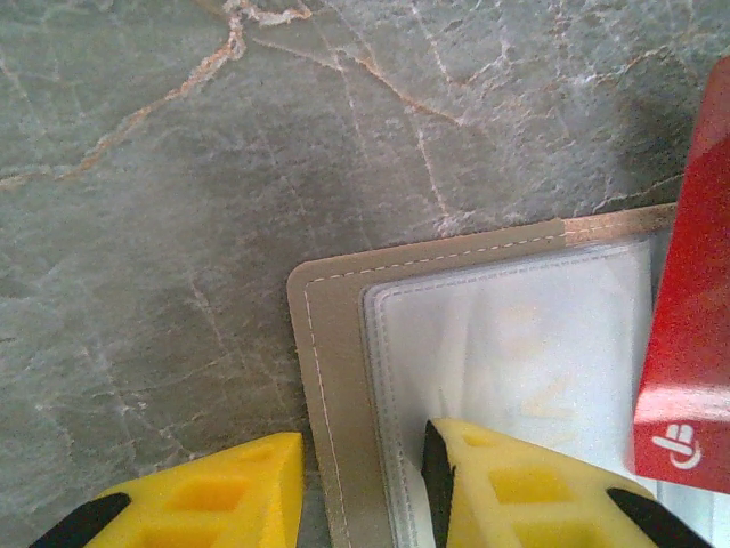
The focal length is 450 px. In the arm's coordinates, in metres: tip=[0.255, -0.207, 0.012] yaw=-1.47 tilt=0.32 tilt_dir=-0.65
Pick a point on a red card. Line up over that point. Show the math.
Red card: pixel (690, 343)
Going straight down, the gripper lands at: (363, 436)
Offset right in the picture ≈ 0.064 m
Offset up in the picture ≈ 0.020 m
Picture right, in the arm's axes = (cos(yaw), sin(yaw)) = (cos(-1.47), sin(-1.47)) = (0.101, -0.995)
Picture up, in the arm's axes = (-sin(yaw), cos(yaw)) = (0.995, 0.101)
Move = offset right × picture right + offset up × picture up = 0.064 × (0.101, -0.995) + 0.020 × (0.995, 0.101) = (0.026, -0.062) m
Target = tip + move = (0.255, -0.207) + (0.026, -0.062) = (0.281, -0.269) m
Distance to move = √(0.026² + (-0.062)²) = 0.067 m
Lined up already (within 0.02 m)? 0.067 ≥ 0.02, so no
